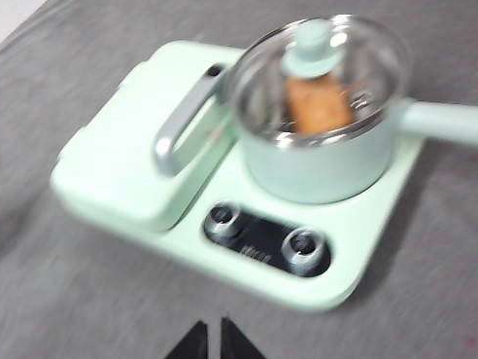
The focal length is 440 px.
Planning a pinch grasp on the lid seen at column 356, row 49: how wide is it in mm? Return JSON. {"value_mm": 103}
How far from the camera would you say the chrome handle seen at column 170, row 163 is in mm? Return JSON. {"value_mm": 433}
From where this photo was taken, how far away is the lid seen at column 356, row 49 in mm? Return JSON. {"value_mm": 395}
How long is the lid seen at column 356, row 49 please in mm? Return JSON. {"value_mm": 155}
